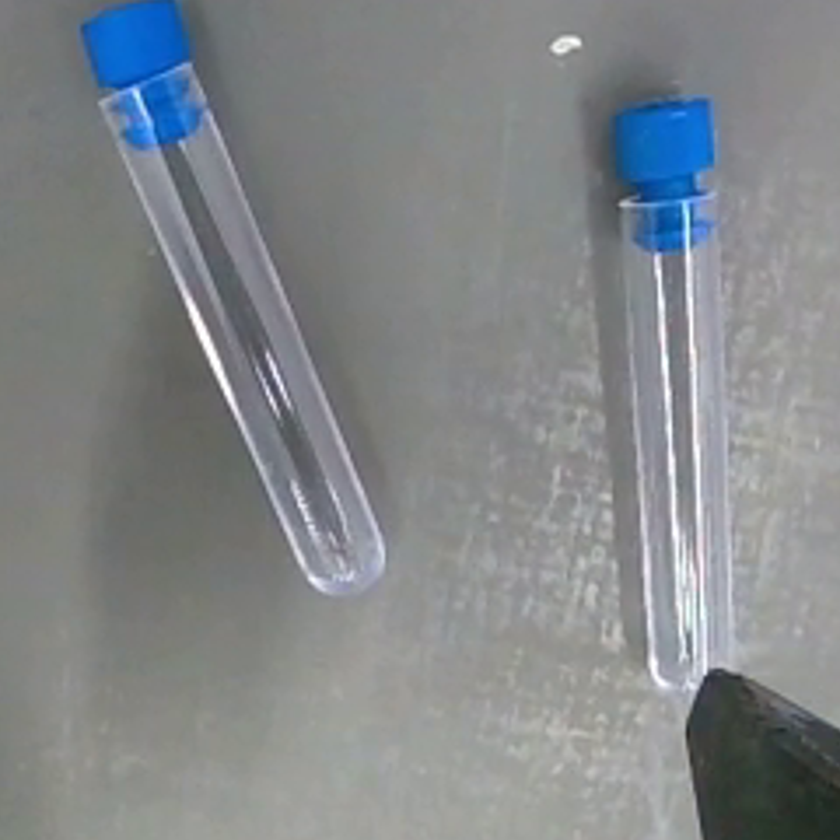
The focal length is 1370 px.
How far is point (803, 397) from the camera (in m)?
0.203
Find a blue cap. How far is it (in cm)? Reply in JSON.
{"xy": [138, 43], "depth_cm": 16.9}
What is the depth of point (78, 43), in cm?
17.9
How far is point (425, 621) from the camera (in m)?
0.207
